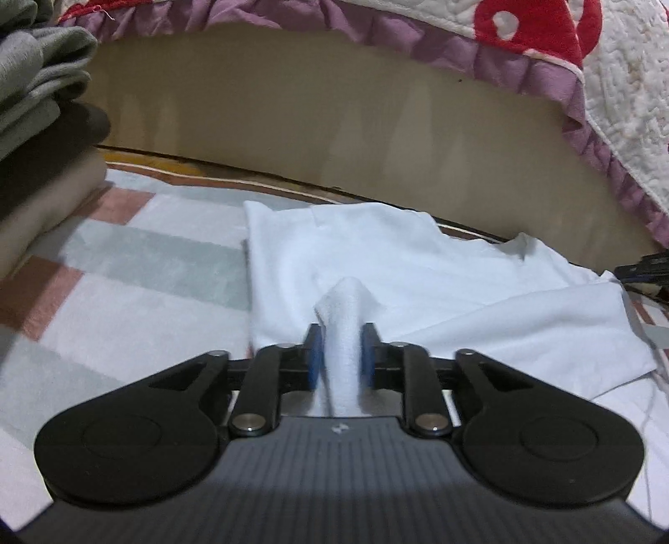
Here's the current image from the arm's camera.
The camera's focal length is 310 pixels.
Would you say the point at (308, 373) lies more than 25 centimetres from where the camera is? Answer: no
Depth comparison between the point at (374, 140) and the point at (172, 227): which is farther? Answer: the point at (374, 140)
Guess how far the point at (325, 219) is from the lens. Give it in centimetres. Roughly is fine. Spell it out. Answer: twenty-five centimetres
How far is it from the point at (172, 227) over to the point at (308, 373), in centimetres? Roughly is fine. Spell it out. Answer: twenty centimetres
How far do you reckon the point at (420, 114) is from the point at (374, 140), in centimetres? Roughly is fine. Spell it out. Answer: six centimetres
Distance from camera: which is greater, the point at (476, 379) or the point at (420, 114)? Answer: the point at (420, 114)
